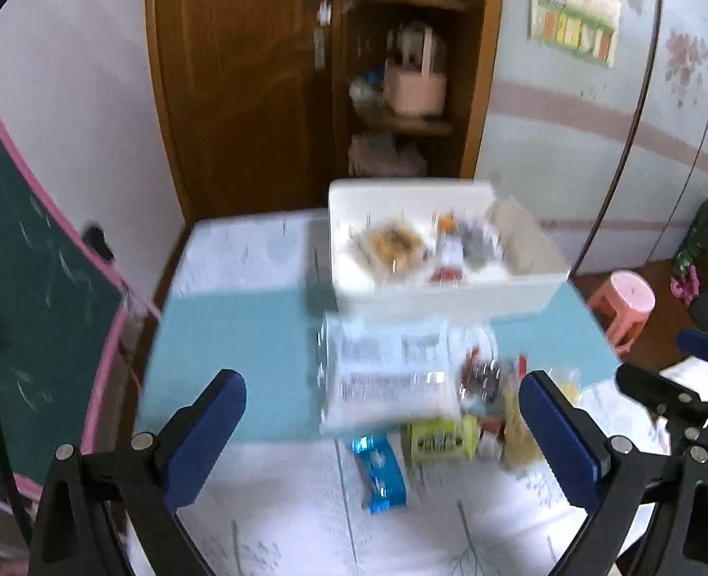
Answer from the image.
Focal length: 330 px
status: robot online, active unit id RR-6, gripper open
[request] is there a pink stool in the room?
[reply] yes, there's a pink stool on the right.
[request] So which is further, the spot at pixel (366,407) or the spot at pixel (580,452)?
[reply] The spot at pixel (366,407).
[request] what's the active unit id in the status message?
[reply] it's RR-6
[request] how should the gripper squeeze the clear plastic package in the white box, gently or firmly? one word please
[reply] gently
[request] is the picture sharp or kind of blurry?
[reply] kind of blurry
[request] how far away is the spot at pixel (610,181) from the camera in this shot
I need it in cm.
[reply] 102.3 centimeters.
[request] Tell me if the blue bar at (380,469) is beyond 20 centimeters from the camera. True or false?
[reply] True.
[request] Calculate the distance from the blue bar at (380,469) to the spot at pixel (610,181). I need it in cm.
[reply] 145.8 centimeters.
